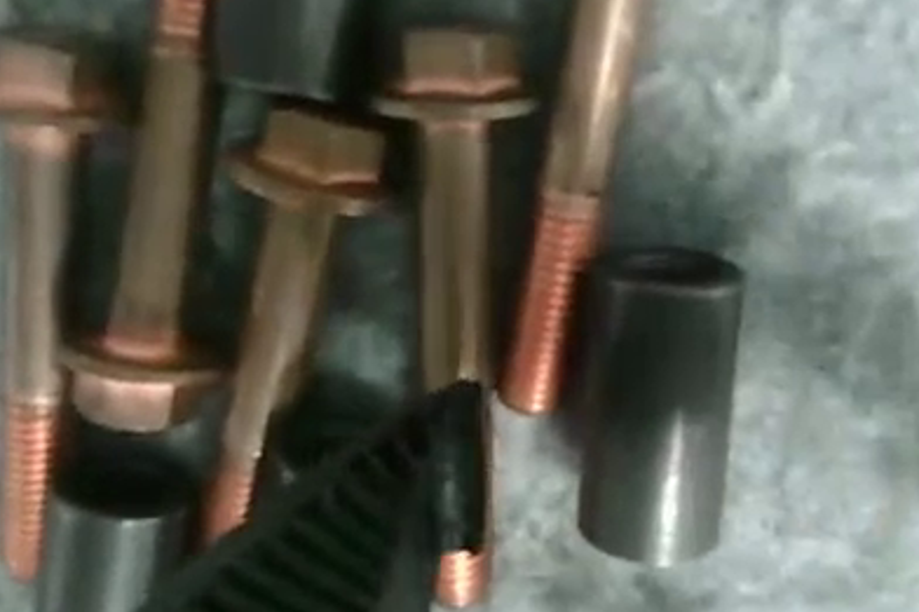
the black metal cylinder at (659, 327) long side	37 millimetres
